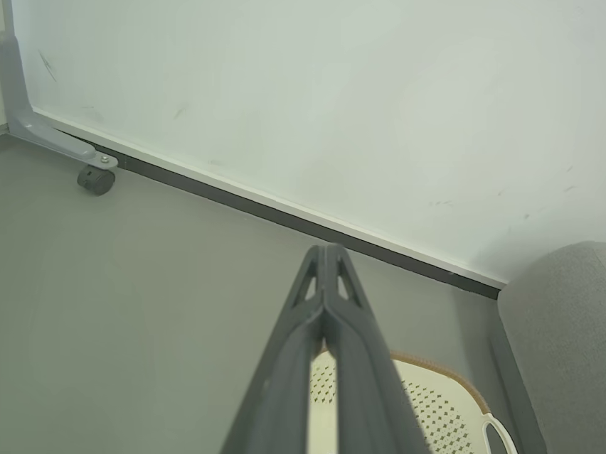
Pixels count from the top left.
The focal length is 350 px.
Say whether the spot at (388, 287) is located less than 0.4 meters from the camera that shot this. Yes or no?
No.

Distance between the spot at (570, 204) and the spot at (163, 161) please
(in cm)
86.3 centimeters.

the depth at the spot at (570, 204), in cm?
68.4 centimeters.

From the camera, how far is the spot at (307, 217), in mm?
774 millimeters.

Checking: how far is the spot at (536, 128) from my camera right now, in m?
0.608 meters.

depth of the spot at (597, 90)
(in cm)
55.5 centimeters.

